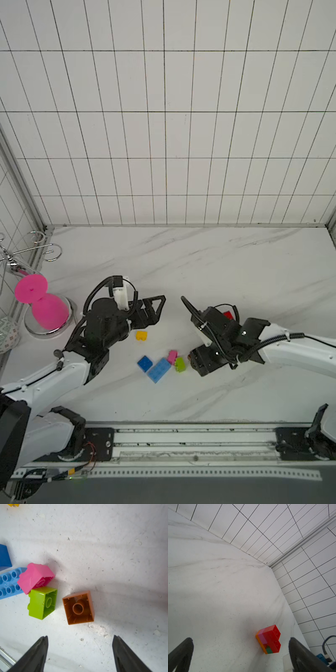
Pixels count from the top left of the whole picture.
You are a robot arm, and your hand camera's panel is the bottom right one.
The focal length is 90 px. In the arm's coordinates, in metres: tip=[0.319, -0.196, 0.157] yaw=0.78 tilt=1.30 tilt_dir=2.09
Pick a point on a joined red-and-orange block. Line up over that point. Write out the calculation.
Joined red-and-orange block: at (270, 639)
Going straight down, the gripper lands at: (188, 658)
Error right in the picture ≈ 0.202 m
Error up in the picture ≈ 0.058 m
Picture right, in the arm's axes = (cos(yaw), sin(yaw)) = (cos(0.78), sin(0.78)) = (0.711, 0.703)
Picture up, in the arm's axes = (-sin(yaw), cos(yaw)) = (-0.703, 0.711)
Move = error right · picture right + error up · picture up = 0.202 · (0.711, 0.703) + 0.058 · (-0.703, 0.711) = (0.103, 0.183) m
New position = tip + move = (0.319, -0.196) + (0.103, 0.183) = (0.422, -0.013) m
Length of the move = √(0.103² + 0.183²) = 0.210 m
Already lined up (within 0.02 m)? 0.210 ≥ 0.02, so no
